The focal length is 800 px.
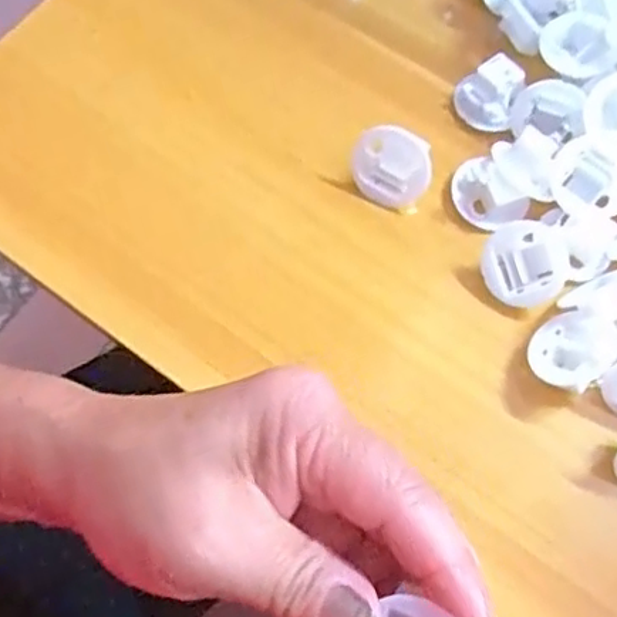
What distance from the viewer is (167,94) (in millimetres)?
357

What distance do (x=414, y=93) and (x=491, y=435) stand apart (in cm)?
15.8

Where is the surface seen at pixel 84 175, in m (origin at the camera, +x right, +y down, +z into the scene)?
(-0.094, -0.055, 0.346)

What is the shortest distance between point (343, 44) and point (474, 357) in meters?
0.158

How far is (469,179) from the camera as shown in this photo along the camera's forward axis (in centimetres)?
32.9

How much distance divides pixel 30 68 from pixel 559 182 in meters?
0.234

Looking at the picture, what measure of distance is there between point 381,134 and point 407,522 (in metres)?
0.174

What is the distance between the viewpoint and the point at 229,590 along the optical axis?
0.658 ft

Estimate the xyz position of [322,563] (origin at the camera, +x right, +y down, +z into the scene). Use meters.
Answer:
(0.004, 0.068, 0.209)

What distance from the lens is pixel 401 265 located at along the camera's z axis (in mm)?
324

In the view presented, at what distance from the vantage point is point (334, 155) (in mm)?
345

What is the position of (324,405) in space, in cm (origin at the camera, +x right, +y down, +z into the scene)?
(0.4, 2.6, 20.9)

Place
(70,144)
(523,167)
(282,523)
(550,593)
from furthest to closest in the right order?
(70,144), (523,167), (550,593), (282,523)

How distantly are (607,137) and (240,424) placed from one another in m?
0.200

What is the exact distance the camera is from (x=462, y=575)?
0.197 meters

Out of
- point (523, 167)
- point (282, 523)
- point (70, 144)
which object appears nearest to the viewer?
point (282, 523)

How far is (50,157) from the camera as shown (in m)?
0.350

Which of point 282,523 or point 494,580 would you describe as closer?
point 282,523

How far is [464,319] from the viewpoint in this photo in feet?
1.029

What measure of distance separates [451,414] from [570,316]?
0.059 metres

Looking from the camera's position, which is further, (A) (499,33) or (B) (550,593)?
(A) (499,33)

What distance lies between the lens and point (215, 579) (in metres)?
0.199
